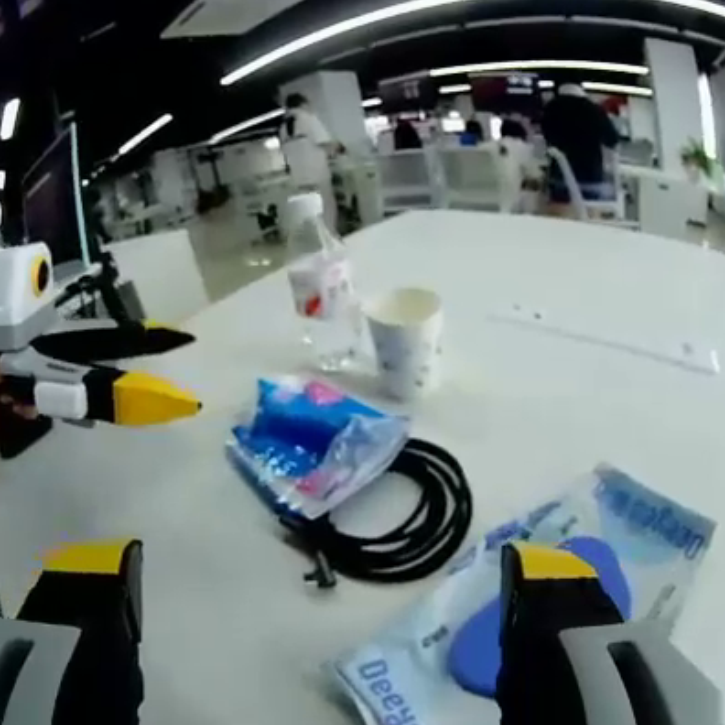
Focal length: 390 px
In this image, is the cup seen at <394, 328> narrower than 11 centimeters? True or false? true
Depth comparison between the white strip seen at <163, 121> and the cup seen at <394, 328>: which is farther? the white strip
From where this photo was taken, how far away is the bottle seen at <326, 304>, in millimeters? ~352 millimeters
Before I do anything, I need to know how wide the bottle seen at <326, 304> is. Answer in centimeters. ~5.4 centimeters
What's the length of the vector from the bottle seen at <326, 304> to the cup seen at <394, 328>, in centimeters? ~8.7 centimeters
